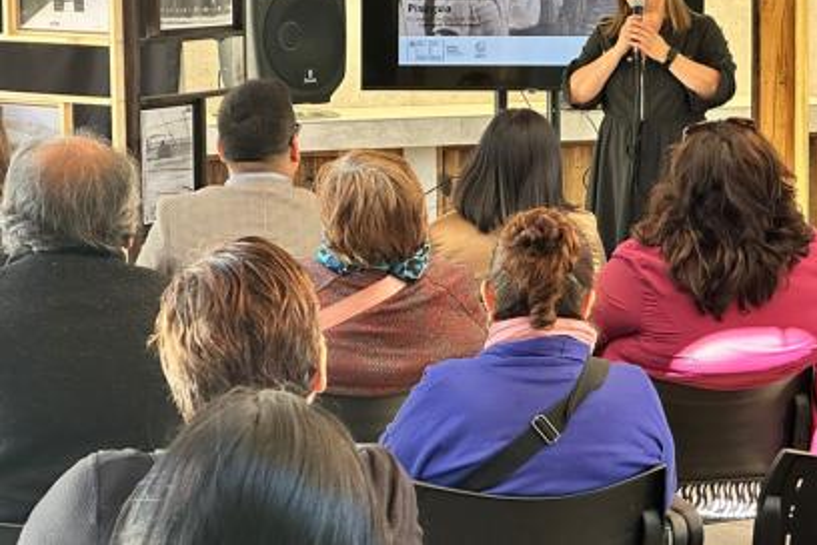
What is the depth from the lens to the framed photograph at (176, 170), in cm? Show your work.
Edges: (151, 107), (151, 223)
Actual span parallel to the image plane ≈ 37.0 cm
Apparent span = 223 - 107 = 116 px
Focal length ≈ 1750 px
Depth = focal length · actual span / apparent span = 1750 · 37.0 / 116 = 558.2 cm
